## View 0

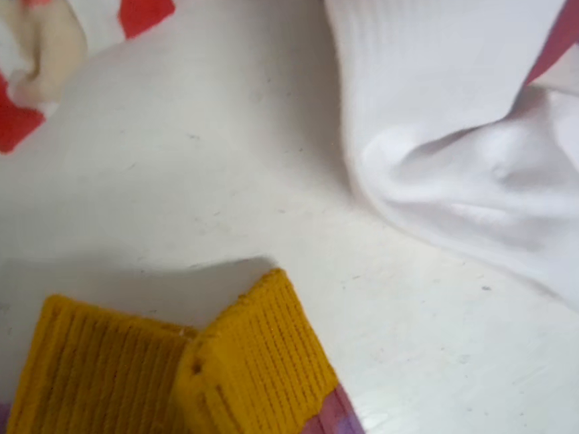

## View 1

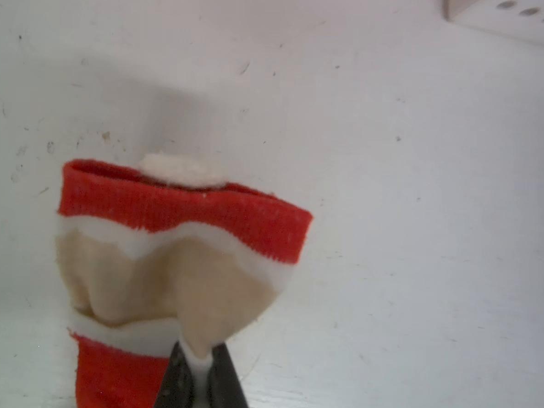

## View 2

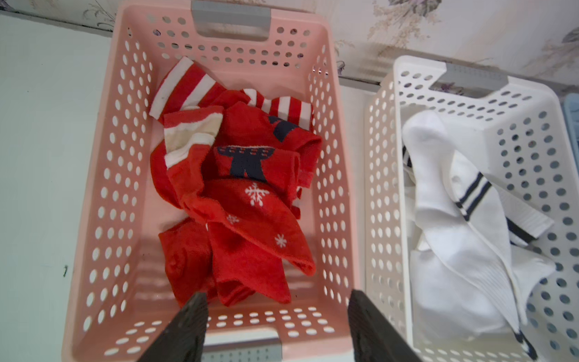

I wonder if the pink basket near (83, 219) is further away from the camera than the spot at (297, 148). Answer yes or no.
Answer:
no
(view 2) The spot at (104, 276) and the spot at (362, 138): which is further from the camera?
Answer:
the spot at (362, 138)
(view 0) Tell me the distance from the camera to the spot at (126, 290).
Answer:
12.9cm
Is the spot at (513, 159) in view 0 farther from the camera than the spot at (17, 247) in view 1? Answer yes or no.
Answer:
yes
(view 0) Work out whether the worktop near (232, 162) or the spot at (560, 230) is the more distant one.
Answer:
the spot at (560, 230)
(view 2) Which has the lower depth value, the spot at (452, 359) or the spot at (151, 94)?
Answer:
the spot at (452, 359)
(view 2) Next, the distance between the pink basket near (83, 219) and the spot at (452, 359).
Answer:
33.2cm
